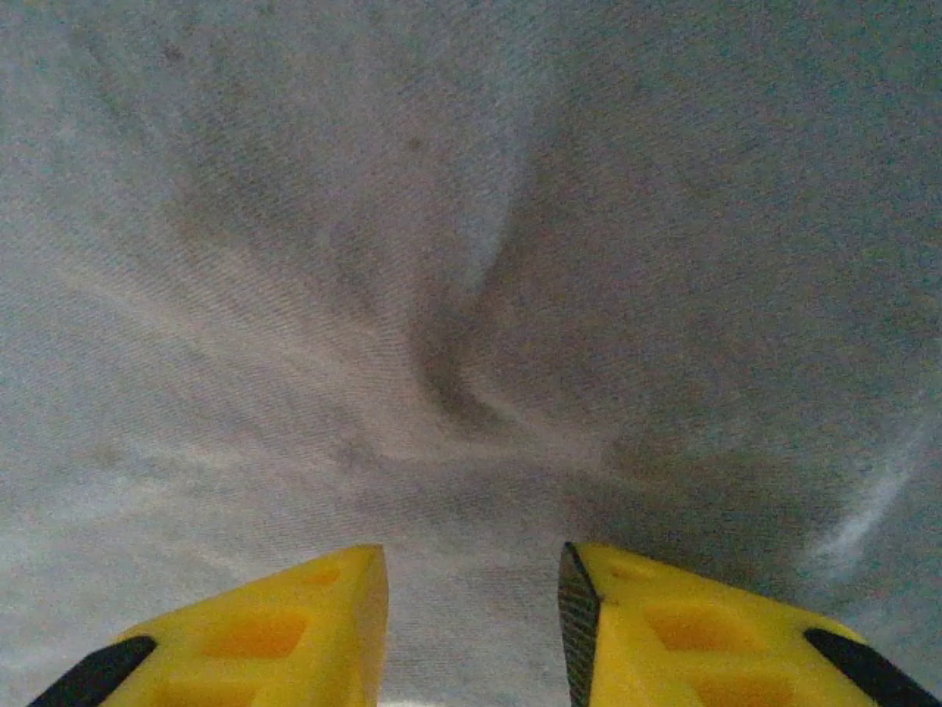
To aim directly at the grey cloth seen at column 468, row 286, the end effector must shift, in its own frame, up.
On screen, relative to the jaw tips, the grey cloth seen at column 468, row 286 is higher.
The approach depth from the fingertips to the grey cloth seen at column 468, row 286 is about 12 millimetres.
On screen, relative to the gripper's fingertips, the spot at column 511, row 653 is lower.
